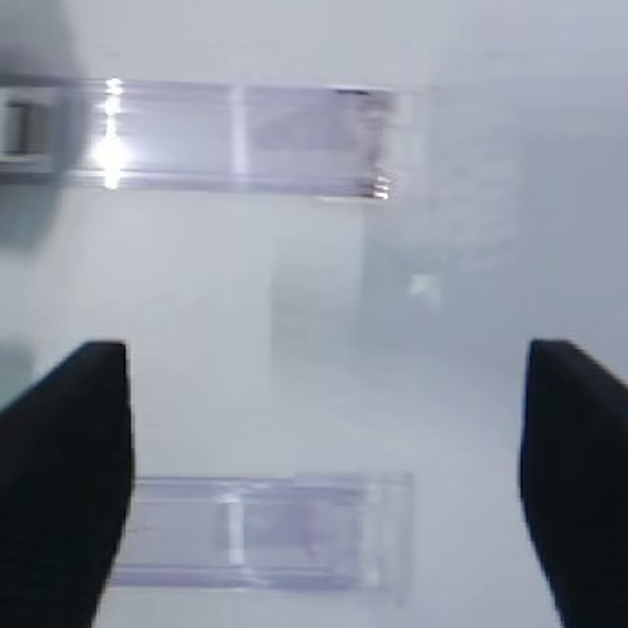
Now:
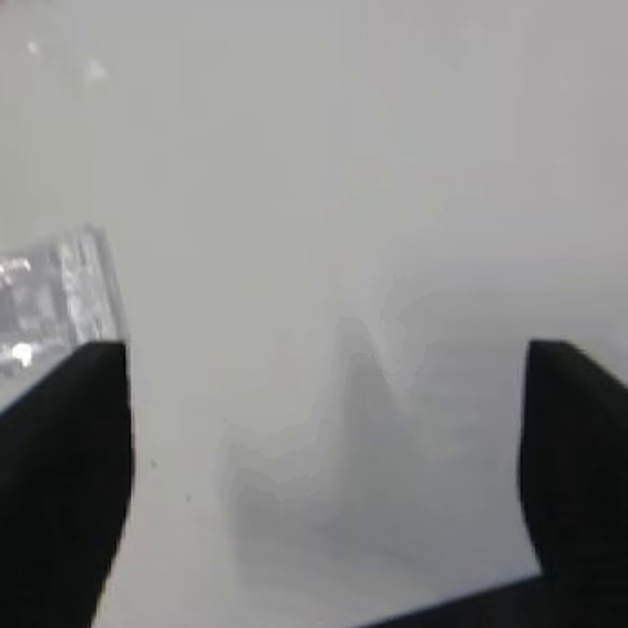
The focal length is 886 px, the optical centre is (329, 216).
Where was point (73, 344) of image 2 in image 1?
[359, 585]
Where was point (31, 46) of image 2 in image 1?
[397, 263]
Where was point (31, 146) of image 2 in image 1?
[369, 372]
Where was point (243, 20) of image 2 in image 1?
[624, 302]
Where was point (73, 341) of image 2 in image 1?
[360, 582]
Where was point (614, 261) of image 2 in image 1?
out of view
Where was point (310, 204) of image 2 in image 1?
out of view
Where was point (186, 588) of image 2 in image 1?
out of view
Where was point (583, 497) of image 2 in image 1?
on the gripper
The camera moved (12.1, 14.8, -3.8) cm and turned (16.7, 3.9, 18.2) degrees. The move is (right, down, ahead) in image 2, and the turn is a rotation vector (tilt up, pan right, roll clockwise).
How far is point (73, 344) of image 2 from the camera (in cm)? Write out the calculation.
Match in image 1: (359, 585)
Lens distortion: small
Corrected for the turn = (359, 585) rotated by (-16.7, -3.9, -18.2) degrees = (480, 908)
Parallax in y = 908 - 344 = 564 px
Pixels from centre = 908 - 216 = 692 px
Depth = (focal length * move down - pixels from centre * move ahead) / parallax = (886 * 14.8 - 692 * (-3.8)) / 564 = (13112.8 - (-2629.6)) / 564 = 15742.4 / 564 = 27.9 cm
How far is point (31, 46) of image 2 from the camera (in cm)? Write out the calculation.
Match in image 1: (397, 263)
Lens distortion: small
Corrected for the turn = (397, 263) rotated by (-16.7, -3.9, -18.2) degrees = (394, 513)
Parallax in y = 513 - 46 = 467 px
Pixels from centre = 513 - 216 = 297 px
Depth = (focal length * move down - pixels from centre * move ahead) / parallax = (886 * 14.8 - 297 * (-3.8)) / 467 = (13112.8 - (-1128.6)) / 467 = 14241.4 / 467 = 30.5 cm
